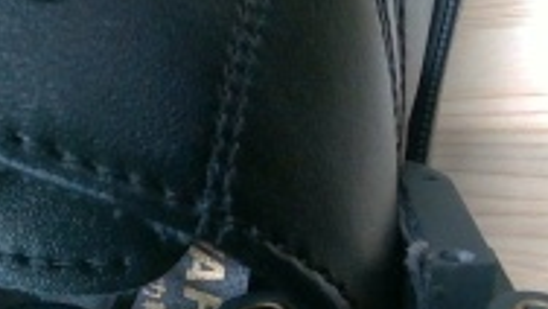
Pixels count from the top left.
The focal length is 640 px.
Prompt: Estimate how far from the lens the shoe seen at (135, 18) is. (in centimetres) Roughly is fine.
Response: In camera coordinates, the shoe seen at (135, 18) has a depth of 7 cm.

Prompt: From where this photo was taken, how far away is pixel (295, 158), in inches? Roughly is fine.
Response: Measured from the camera, pixel (295, 158) is 3 in away.

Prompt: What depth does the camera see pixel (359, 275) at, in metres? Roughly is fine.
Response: Seen from the camera, pixel (359, 275) lies at a depth of 0.08 m.

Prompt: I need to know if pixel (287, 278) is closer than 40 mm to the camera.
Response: No

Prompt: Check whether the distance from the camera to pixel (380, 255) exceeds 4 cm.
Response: Yes

